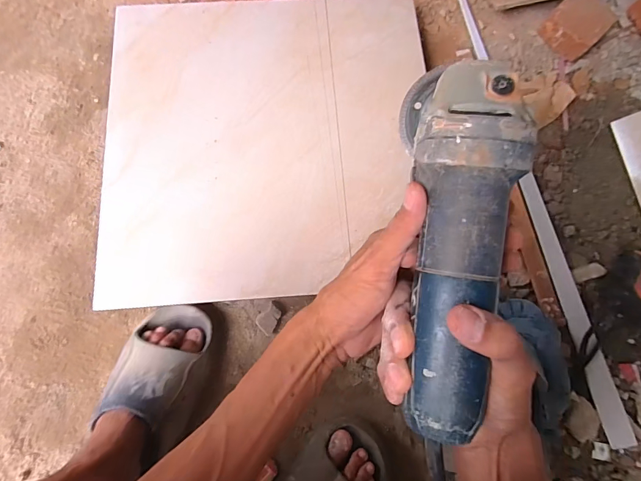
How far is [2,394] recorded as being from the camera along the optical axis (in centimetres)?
52.3

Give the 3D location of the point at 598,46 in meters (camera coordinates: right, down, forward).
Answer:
(0.495, -0.347, 0.653)

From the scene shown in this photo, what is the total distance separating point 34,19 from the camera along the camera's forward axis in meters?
0.711

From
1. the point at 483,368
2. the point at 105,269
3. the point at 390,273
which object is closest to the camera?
the point at 483,368

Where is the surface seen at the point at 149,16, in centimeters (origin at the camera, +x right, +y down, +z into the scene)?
(-28.4, -37.3, 59.7)

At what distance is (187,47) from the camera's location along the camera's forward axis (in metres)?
0.588

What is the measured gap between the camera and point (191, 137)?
21.56 inches

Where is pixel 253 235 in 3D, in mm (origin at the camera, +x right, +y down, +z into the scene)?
(-95, -8, 519)

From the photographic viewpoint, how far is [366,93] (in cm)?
57.4

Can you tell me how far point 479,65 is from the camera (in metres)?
0.247

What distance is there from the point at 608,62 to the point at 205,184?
2.361 ft

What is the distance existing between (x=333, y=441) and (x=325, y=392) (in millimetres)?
70

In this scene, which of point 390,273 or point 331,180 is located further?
point 331,180

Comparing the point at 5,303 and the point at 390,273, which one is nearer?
the point at 390,273

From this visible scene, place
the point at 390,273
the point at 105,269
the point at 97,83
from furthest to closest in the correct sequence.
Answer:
the point at 97,83 → the point at 105,269 → the point at 390,273

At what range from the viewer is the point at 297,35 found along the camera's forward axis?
0.598m

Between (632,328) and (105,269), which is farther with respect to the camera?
(632,328)

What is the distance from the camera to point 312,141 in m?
0.556

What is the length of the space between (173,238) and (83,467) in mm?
276

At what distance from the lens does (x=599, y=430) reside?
1.796 feet

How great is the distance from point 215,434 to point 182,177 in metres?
0.374

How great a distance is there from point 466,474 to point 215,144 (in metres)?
0.496

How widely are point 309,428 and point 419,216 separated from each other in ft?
1.399
